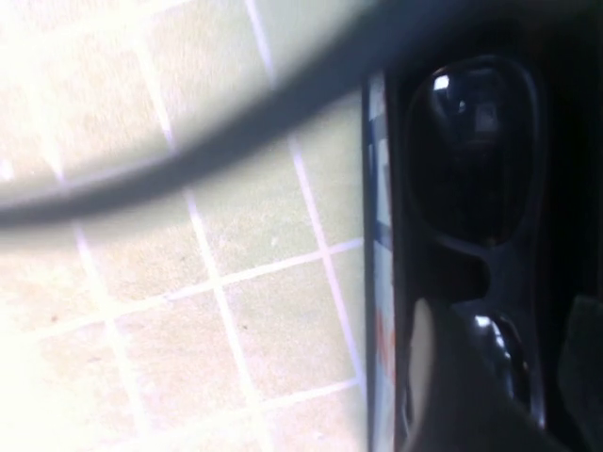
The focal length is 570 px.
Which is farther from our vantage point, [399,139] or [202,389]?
[202,389]

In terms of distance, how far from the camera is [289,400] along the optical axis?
204mm

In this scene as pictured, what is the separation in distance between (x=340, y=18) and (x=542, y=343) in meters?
0.122

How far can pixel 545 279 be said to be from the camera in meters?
0.175

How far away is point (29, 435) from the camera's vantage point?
0.204 m

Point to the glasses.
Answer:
(476,179)

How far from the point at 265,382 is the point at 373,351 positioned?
0.131 ft

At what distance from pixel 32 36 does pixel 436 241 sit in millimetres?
148

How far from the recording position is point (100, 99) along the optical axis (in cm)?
19.3

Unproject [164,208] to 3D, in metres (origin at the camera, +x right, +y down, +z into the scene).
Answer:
(-0.046, -0.010, 0.196)

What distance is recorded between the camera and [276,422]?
0.671 ft

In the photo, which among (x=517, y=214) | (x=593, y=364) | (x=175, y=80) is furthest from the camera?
(x=175, y=80)

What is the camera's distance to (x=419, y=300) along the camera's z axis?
0.173 meters

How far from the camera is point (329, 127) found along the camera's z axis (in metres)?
0.194

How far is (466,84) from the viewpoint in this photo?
170 mm

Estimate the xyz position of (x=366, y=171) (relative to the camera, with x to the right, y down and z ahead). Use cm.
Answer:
(2.3, -2.3, 19.6)

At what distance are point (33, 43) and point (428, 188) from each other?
0.453ft

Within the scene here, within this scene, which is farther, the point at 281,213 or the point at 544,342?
the point at 281,213
